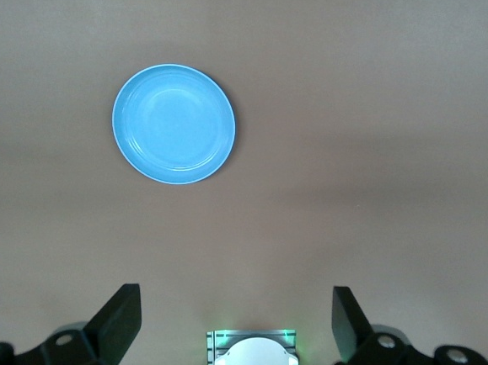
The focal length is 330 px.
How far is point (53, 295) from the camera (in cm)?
65.3
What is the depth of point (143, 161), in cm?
56.0
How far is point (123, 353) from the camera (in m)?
0.133
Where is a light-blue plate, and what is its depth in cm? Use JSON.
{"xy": [173, 117], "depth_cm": 54.5}
